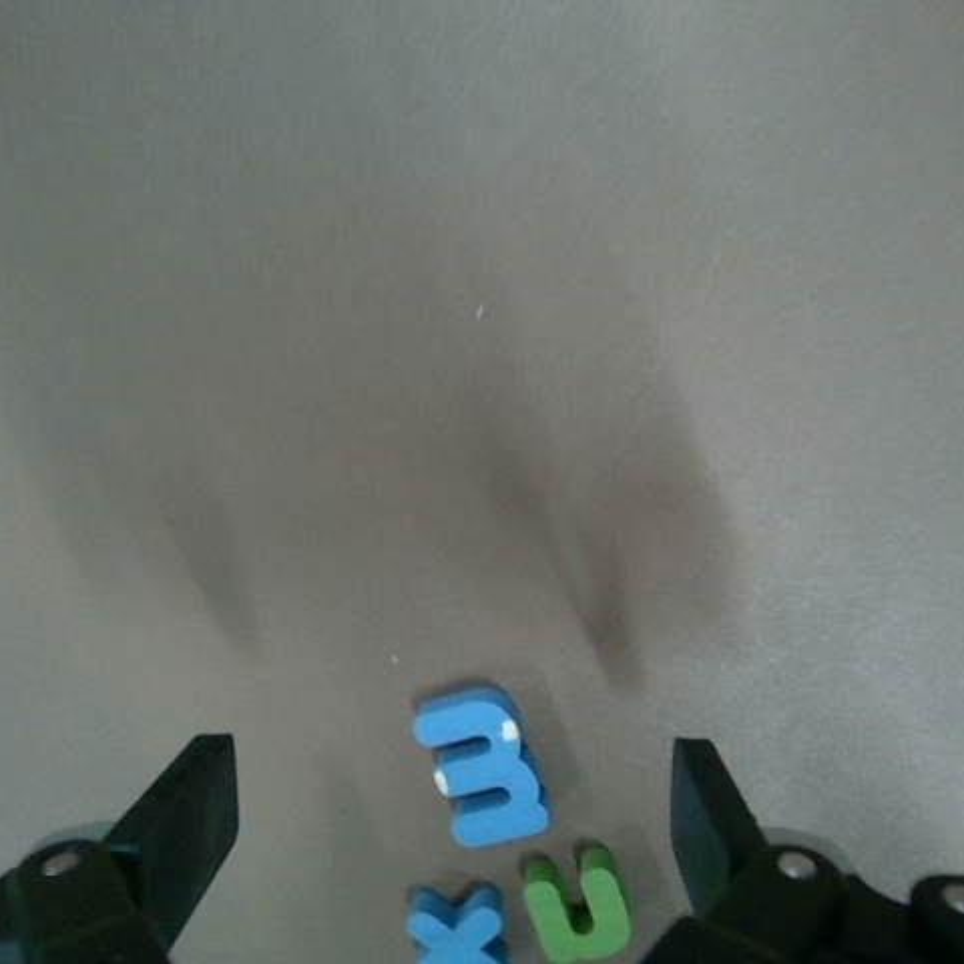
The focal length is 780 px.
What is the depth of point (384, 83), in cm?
16.3
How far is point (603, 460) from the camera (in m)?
0.173
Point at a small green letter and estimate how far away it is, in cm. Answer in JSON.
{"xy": [591, 932], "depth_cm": 18.9}
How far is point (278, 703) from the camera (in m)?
0.195
